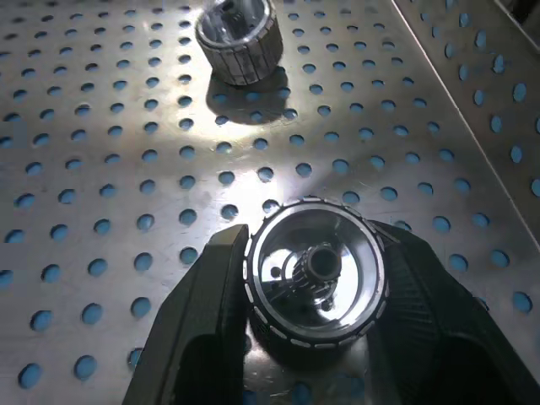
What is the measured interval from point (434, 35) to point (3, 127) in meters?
0.206

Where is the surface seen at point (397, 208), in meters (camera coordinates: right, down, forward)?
(0.046, 0.001, 0.119)

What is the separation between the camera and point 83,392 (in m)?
0.092

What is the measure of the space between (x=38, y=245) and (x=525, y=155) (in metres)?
0.180

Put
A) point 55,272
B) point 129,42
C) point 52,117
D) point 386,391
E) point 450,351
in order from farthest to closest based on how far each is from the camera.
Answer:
point 129,42 → point 52,117 → point 55,272 → point 386,391 → point 450,351

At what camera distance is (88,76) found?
0.159 meters

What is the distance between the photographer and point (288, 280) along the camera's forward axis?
0.090 metres

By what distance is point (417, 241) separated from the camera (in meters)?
0.087

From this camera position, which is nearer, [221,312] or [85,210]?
[221,312]

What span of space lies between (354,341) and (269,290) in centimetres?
2.7

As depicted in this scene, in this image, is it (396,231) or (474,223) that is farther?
(474,223)

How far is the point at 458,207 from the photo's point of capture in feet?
0.391

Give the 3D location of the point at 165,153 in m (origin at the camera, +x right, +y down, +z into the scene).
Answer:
(-0.042, -0.021, 0.134)

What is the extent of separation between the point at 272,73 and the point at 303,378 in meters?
0.129

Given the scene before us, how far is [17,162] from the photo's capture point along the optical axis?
0.133m

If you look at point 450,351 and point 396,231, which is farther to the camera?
point 396,231

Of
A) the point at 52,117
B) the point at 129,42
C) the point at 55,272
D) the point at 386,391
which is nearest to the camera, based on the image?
the point at 386,391

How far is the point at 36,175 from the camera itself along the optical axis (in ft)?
0.427

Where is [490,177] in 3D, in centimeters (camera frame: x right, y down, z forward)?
(8.5, -1.1, 12.6)

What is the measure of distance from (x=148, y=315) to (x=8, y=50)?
164mm

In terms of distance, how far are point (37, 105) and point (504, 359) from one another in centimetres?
19.0

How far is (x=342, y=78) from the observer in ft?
0.505

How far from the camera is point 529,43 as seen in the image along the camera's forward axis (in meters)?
0.120
